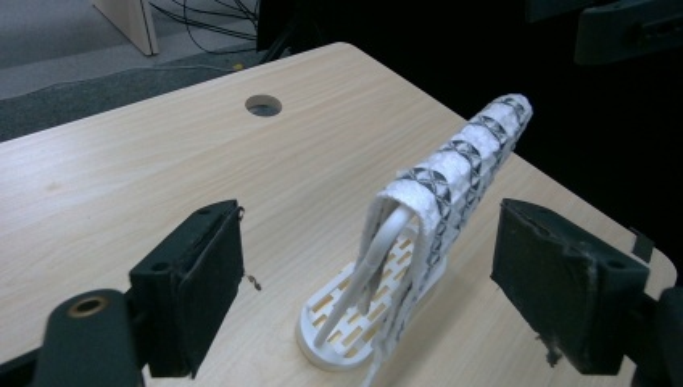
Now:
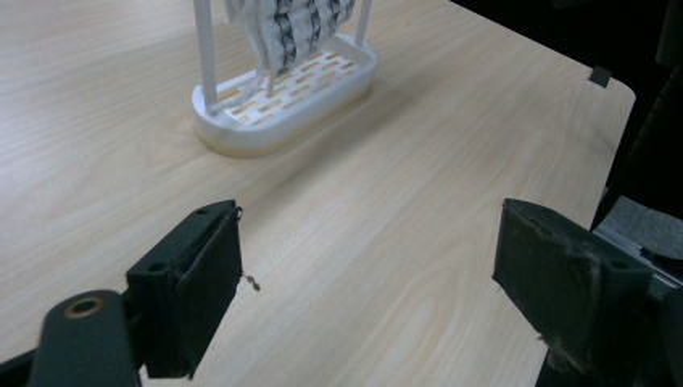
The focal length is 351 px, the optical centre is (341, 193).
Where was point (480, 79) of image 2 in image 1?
hidden
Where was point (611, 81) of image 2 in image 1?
[654, 252]
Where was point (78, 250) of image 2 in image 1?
out of view
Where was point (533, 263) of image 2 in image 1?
on the gripper
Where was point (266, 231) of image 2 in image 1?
out of view
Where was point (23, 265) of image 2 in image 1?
out of view
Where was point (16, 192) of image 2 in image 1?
out of view
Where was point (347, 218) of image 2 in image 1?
out of view
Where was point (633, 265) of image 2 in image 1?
on the gripper
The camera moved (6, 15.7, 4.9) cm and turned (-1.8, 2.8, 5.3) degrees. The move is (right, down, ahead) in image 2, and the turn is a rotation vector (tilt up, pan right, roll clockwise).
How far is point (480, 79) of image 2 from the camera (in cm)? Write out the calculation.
Same point in image 1: hidden, so can't triangulate
Depth by eye ≈ 35.7 cm
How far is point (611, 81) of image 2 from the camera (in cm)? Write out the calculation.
Same point in image 1: (654, 252)
Lens distortion: small
Corrected for the turn = (654, 252) rotated by (1.8, -2.8, -5.3) degrees = (627, 212)
Parallax in y = 212 − 81 = 131 px
Pixels from centre = 212 − 193 = 19 px
Depth = (focal length × move down − pixels from centre × move ahead) / parallax = (351 × 15.7 − 19 × 4.9) / 131 = (5510.7 − 93.1) / 131 = 5417.6 / 131 = 41.4 cm
